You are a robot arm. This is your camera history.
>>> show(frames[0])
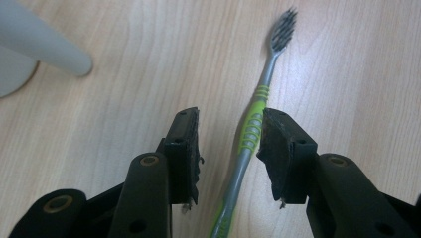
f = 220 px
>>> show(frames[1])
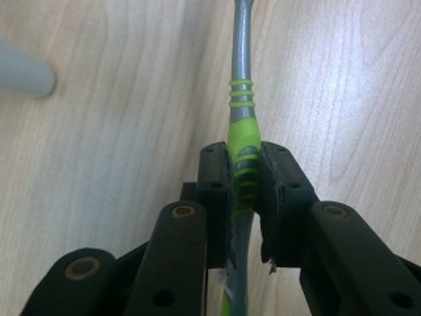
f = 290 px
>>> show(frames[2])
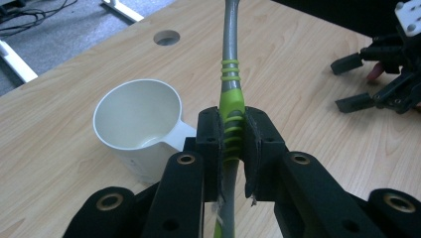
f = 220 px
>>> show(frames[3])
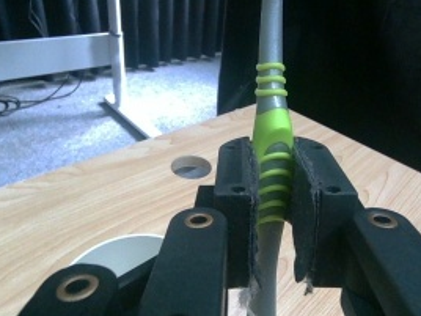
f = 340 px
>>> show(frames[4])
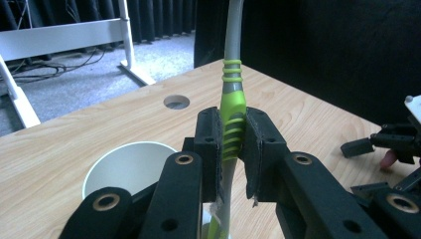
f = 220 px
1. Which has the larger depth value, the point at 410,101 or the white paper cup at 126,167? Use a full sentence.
Checking the point at 410,101 against the white paper cup at 126,167, the farther from the camera turns out to be the point at 410,101.
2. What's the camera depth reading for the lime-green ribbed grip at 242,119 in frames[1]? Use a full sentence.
The camera's distance to the lime-green ribbed grip at 242,119 in frames[1] comes out to 0.098 metres.
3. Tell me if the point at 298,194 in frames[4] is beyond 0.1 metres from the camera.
No.
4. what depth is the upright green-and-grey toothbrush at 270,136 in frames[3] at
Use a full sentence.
From where the picture was taken, the upright green-and-grey toothbrush at 270,136 in frames[3] is about 0.097 metres away.
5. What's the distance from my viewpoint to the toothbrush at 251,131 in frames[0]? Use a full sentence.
Measured from the camera, the toothbrush at 251,131 in frames[0] is 0.139 metres away.
